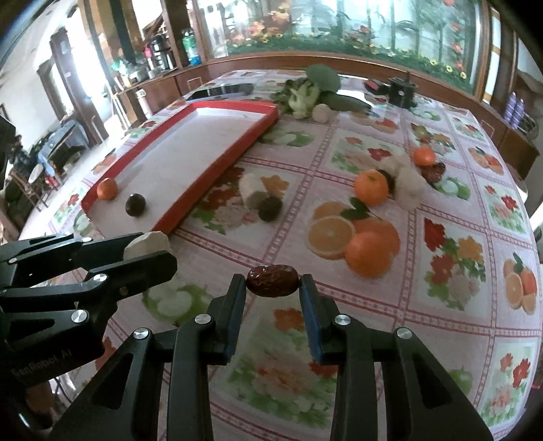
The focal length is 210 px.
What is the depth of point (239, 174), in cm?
24.3
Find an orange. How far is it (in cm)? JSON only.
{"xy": [331, 234], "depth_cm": 18.3}
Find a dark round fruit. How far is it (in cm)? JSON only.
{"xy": [134, 207], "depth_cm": 21.0}
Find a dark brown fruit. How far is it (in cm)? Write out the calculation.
Location: (270, 281)
Edge pixels: (271, 265), (273, 297)
Size in pixels = √((273 − 271)² + (297 − 265)²) = 32 px
Actual size ≈ 1.9 cm
Depth = focal length × actual size / size in pixels = 210 × 1.9 / 32 = 12.5 cm
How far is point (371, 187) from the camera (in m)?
0.177
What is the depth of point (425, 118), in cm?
30.5
